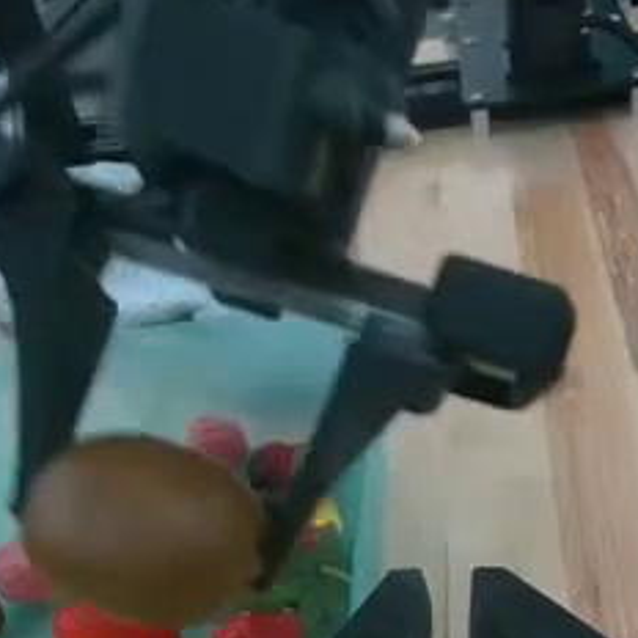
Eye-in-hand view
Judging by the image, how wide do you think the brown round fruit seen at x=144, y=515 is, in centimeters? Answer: 6.4 centimeters
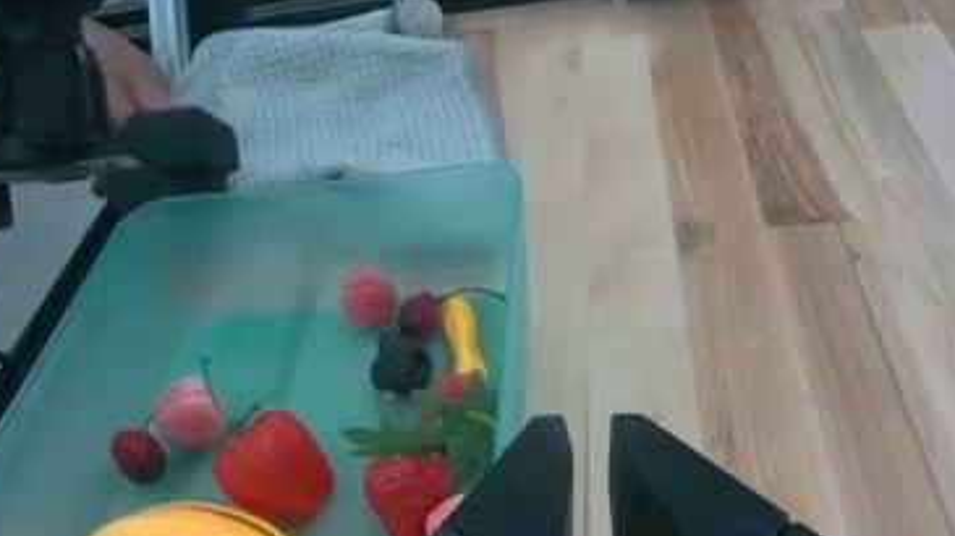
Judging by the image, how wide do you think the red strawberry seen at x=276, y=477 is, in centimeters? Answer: 4.1 centimeters
